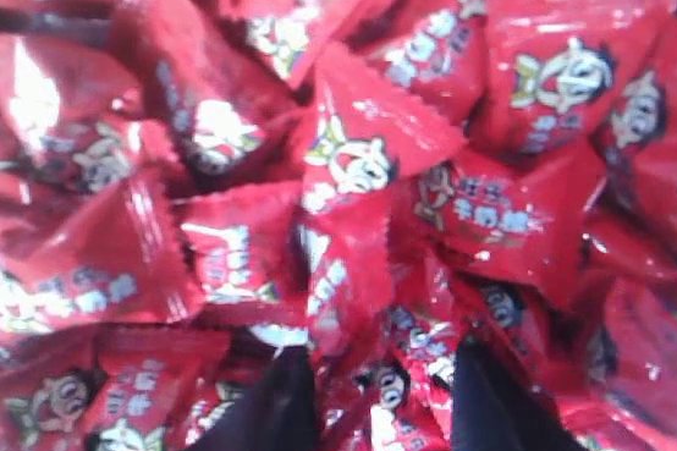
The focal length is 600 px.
### Seen from my wrist camera, is the red candy near [661, 136] above or below my line, and how far?
5.2cm up

### For the next grasp on the red candy near [661, 136], shift left or shift right?
right

